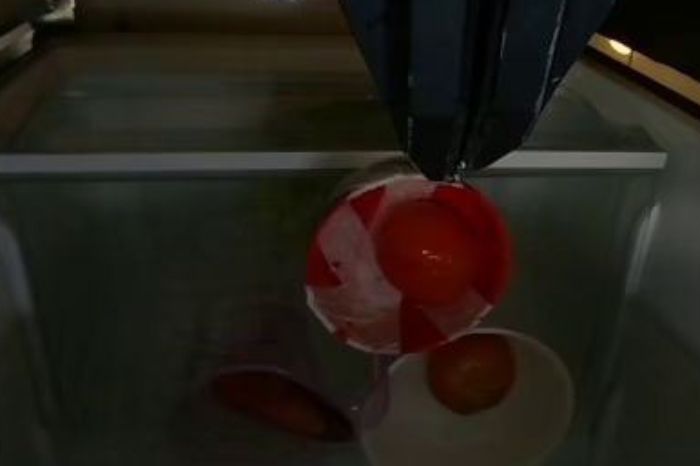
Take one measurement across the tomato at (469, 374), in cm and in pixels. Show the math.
Actual span ≈ 6.9 cm
Opposite edges: (429, 386), (514, 361)
Span in pixels = √((514 - 429)² + (386 - 361)²) = 89 px
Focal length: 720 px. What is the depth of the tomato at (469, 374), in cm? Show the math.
Depth = focal length · actual span / span in pixels = 720 · 6.9 / 89 = 55.8 cm
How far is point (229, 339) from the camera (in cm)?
55.5
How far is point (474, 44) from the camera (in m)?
0.08
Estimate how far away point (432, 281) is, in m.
0.50
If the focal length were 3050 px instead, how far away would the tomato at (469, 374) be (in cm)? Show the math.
Depth = focal length · actual span / span in pixels = 3050 · 6.9 / 89 = 236.5 cm
